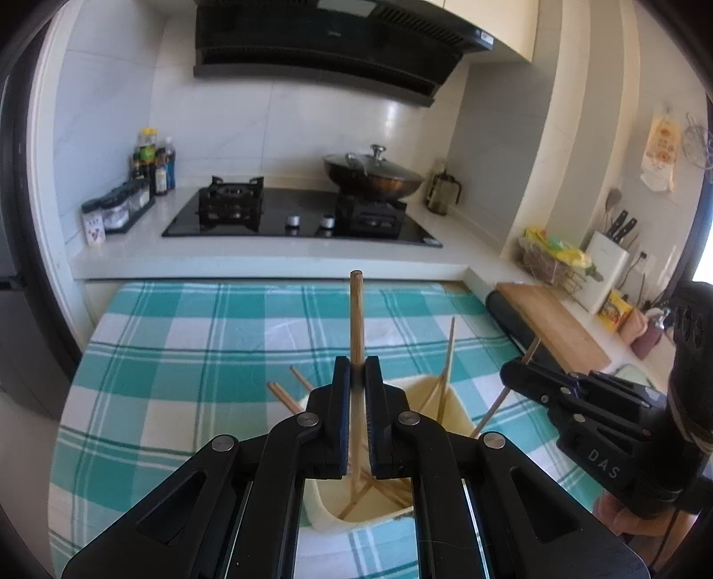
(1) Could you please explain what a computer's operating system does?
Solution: It manages the computer's hardware and lets other programs run on it.
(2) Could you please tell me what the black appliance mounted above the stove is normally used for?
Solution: It is a range hood, normally used to draw away smoke, steam and cooking smells.
(3) Of the cream holder located at (450,405) and the point at (478,397), which has the smaller depth?
Solution: The cream holder located at (450,405) is nearer the lens.
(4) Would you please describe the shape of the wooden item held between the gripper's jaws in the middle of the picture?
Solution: It is a long, thin, straight stick.
(5) i need the depth for the point at (125,304)
Round it.
Solution: The depth is 0.41 m.
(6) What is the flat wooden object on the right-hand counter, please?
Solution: A wooden cutting board.
(7) Say the depth of the point at (494,196). Round it.
Solution: Estimated at 0.85 m.
